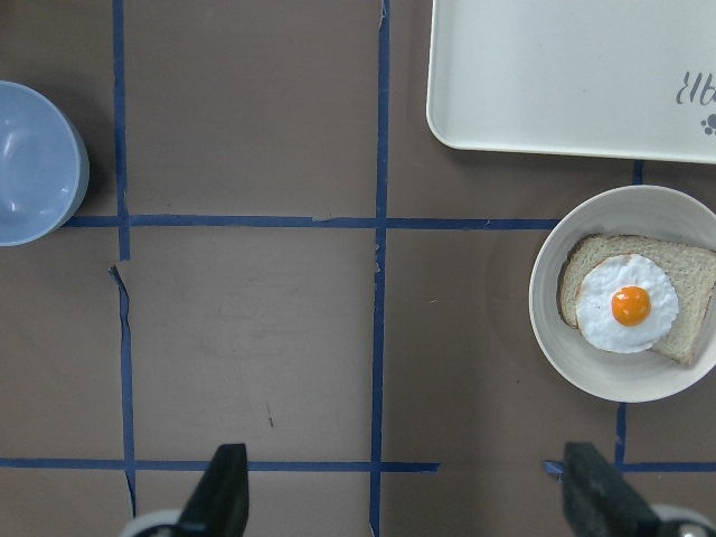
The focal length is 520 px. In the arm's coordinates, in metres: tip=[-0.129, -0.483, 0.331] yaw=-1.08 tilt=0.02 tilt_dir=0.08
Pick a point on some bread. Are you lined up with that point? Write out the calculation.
Bread: pixel (689, 265)
Spot straight below the gripper: (371, 299)
Offset right in the picture ≈ 0.293 m
Offset up in the picture ≈ 0.033 m
Picture right, in the arm's axes = (cos(yaw), sin(yaw)) = (cos(-1.08), sin(-1.08)) = (0.471, -0.882)
Picture up, in the arm's axes = (-sin(yaw), cos(yaw)) = (0.882, 0.471)
Move = offset right × picture right + offset up × picture up = 0.293 × (0.471, -0.882) + 0.033 × (0.882, 0.471) = (0.167, -0.243) m
Goal = tip + move = (-0.129, -0.483) + (0.167, -0.243) = (0.038, -0.726) m
Distance to move = √(0.167² + (-0.243)²) = 0.295 m
Lined up (within 0.02 m)? 0.295 ≥ 0.02, so no
